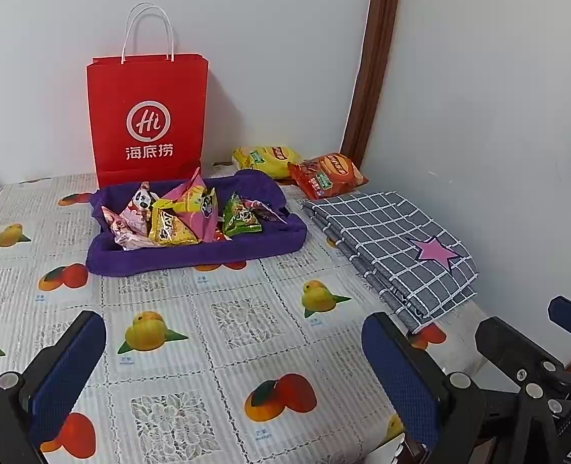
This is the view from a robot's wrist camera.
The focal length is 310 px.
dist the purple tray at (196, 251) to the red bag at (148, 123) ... 275 millimetres
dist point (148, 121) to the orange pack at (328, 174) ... 402 millimetres
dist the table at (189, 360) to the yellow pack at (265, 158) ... 505 millimetres
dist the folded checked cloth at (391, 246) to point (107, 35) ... 686 millimetres
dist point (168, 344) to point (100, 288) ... 134 millimetres
